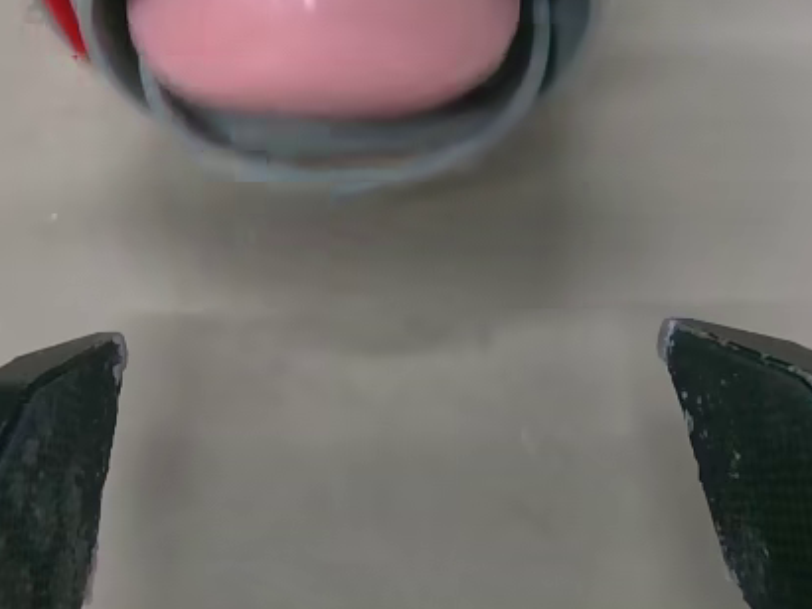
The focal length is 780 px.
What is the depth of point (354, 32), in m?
0.076
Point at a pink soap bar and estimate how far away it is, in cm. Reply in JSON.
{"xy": [344, 30], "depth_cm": 7.6}
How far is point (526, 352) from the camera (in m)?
0.115
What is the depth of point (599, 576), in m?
0.104
